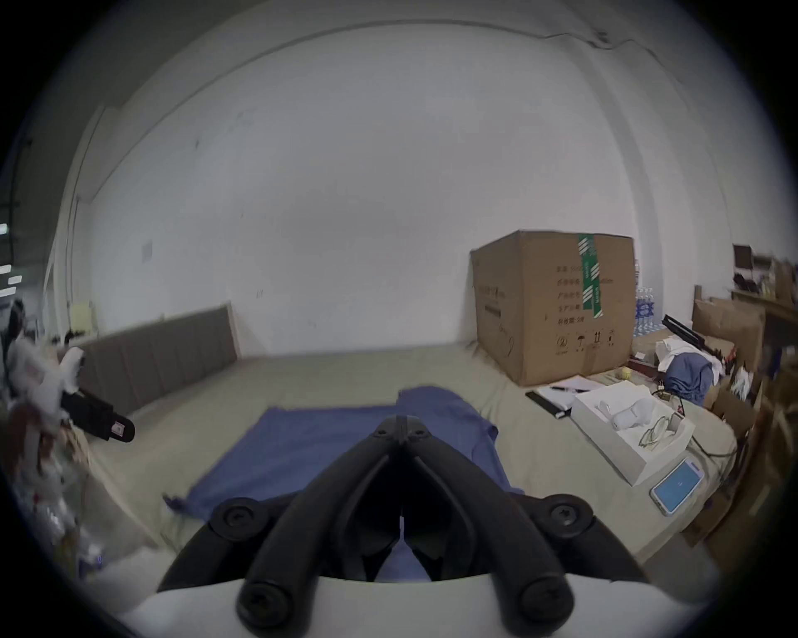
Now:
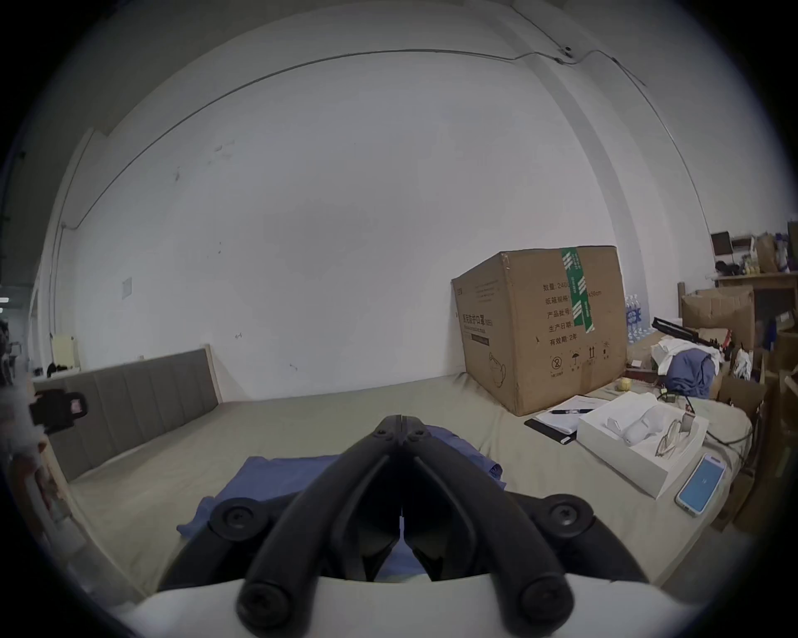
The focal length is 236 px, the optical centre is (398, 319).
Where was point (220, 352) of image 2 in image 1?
[241, 309]
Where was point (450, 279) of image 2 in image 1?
[469, 250]
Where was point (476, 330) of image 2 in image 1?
[489, 302]
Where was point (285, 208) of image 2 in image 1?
[309, 171]
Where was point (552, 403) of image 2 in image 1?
[553, 379]
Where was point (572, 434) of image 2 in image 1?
[567, 410]
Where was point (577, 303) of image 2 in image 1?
[589, 288]
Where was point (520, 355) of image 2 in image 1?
[527, 329]
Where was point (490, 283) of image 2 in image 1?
[506, 258]
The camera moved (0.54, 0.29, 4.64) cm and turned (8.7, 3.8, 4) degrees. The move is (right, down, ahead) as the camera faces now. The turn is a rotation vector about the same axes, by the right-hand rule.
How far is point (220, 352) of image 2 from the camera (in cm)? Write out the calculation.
Same point in image 1: (241, 309)
Lens distortion: too large to triangulate
Estimated depth ≈ 118.7 cm
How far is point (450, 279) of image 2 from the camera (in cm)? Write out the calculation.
Same point in image 1: (469, 250)
Lens distortion: small
With the camera's turn undone = (469, 250) rotated by (-8.7, -3.8, -4) degrees = (447, 284)
Disparity in y = 284 - 279 = 5 px, too small to triangulate
Estimated depth ≈ 122.9 cm
